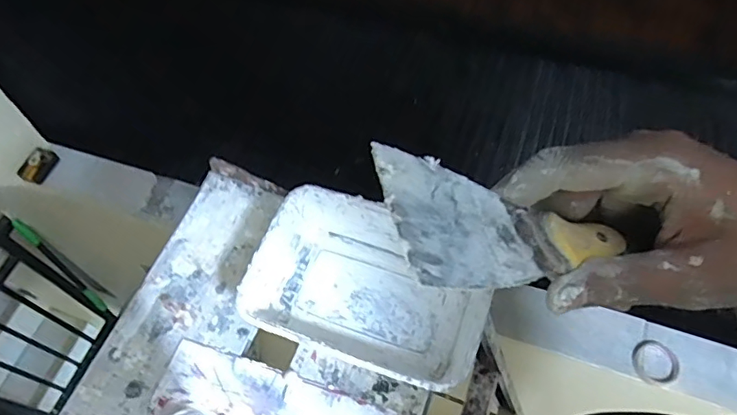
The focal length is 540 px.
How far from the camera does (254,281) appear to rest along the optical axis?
0.395 m

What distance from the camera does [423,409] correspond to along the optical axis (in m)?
0.383

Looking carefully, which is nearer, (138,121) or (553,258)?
(553,258)

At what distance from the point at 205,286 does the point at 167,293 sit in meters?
0.031

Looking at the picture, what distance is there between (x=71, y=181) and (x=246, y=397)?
4.374 ft

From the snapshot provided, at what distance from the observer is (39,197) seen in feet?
4.914

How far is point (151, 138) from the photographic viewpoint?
5.289ft

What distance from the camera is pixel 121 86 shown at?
1.588 meters

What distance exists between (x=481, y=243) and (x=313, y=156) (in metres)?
1.328

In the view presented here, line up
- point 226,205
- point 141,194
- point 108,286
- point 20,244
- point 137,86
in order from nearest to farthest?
point 226,205
point 141,194
point 137,86
point 20,244
point 108,286

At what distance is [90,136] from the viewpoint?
1.640 m

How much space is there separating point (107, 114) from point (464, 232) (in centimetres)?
167.4

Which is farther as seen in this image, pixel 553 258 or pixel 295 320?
pixel 295 320

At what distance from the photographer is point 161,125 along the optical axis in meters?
1.603

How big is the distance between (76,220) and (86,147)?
21.9 centimetres

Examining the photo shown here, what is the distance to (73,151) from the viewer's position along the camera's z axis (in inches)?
60.32

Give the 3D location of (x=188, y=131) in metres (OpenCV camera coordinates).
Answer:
(-0.531, -0.224, 1.583)

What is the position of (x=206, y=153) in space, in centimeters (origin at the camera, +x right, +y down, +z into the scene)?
(-47.9, -16.0, 159.1)

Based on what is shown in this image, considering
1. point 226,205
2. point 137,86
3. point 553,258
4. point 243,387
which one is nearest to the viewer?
point 553,258

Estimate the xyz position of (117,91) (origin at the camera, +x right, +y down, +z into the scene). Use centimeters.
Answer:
(-74.6, -34.6, 159.6)

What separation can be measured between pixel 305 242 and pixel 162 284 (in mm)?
121

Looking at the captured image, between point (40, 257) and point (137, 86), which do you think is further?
point (40, 257)

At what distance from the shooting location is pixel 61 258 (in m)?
2.013
